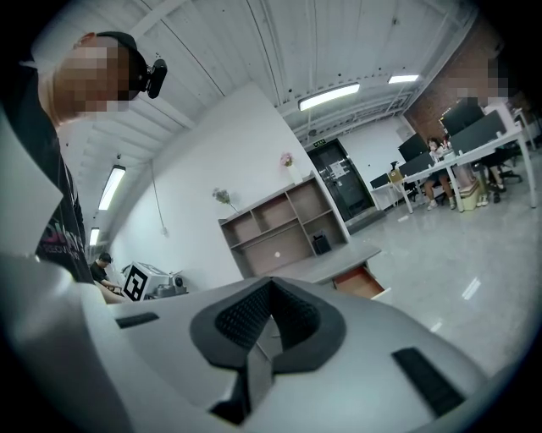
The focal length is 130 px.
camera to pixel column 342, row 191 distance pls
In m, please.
Roughly 3.219 meters from the viewpoint.

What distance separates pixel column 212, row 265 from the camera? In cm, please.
The camera is 119.5 centimeters from pixel column 212, row 265.

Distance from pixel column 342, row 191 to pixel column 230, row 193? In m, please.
Roughly 3.159 meters.

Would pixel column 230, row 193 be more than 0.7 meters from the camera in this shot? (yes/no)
yes

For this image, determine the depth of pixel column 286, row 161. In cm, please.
Its depth is about 91.5 centimeters.

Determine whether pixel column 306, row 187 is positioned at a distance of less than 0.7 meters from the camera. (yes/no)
no

